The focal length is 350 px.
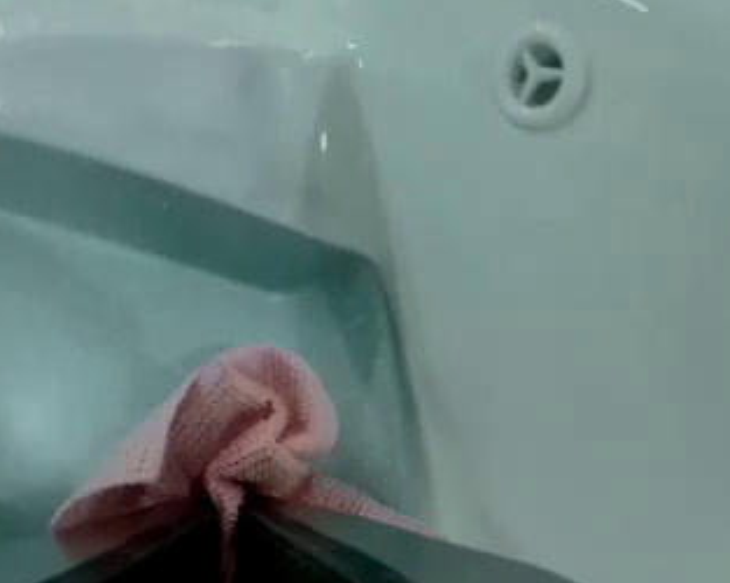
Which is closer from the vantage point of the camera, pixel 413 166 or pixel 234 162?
pixel 413 166

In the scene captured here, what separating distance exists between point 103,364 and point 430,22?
16.1 cm

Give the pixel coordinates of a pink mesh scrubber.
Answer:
(220,430)

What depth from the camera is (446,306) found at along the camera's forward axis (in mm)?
118

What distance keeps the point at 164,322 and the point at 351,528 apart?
0.093m

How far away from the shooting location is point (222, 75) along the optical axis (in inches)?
5.31

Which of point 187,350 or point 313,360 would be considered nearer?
point 187,350

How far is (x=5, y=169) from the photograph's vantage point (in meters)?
0.073

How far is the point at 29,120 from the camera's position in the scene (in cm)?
9.5

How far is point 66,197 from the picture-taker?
89mm

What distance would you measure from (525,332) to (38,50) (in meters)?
0.201

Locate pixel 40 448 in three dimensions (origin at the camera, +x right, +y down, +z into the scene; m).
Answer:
(-0.089, 0.046, 0.065)

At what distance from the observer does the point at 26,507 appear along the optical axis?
5.5 cm

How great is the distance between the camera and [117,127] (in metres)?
0.118

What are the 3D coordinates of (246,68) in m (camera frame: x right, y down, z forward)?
(-0.046, -0.101, 0.139)

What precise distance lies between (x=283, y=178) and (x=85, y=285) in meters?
0.106

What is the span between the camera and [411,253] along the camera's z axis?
0.132m

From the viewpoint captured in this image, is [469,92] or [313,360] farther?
[313,360]
